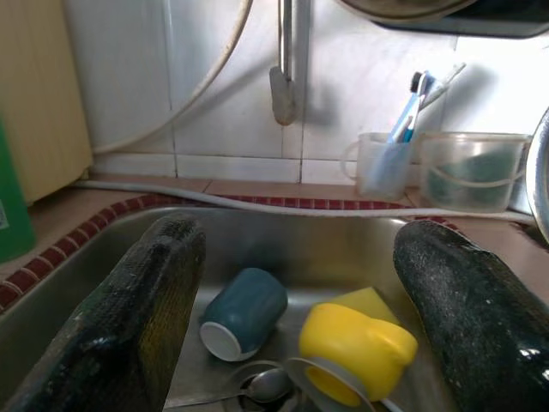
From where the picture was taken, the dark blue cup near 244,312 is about 15in away.
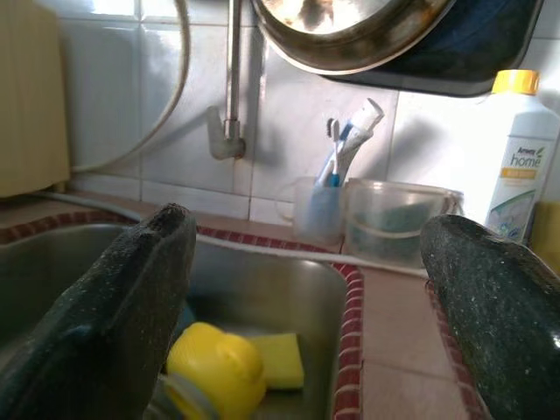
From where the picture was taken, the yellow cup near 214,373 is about 12in away.
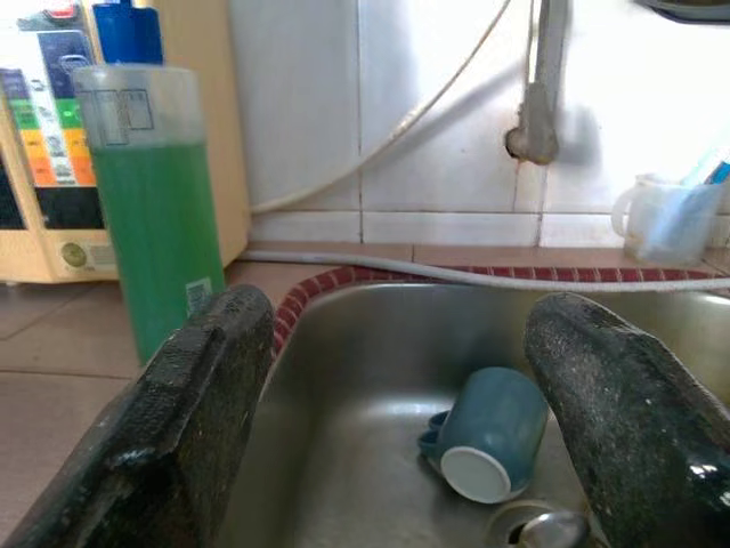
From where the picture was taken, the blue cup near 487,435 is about 14in away.
